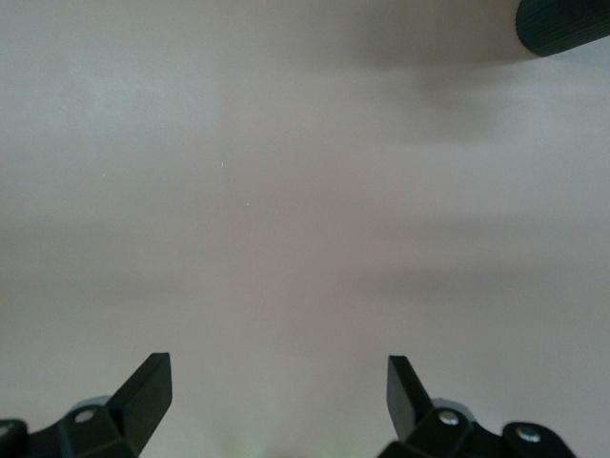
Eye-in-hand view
[INFO] camera-to-spot at 346,175 distance (inches): 21.2
[INFO] the spot at 49,353 observed depth (inches): 23.7
[INFO] the spot at 560,377 distance to camera (inches): 24.3
[INFO] d(the spot at 346,175, the spot at 49,353) (inches): 22.2
[INFO] the spot at 360,327 distance from the spot at 560,377 (inches): 14.0
[INFO] depth at the spot at 513,292 (inches): 22.9
[INFO] the spot at 473,262 range from camera (inches): 22.4
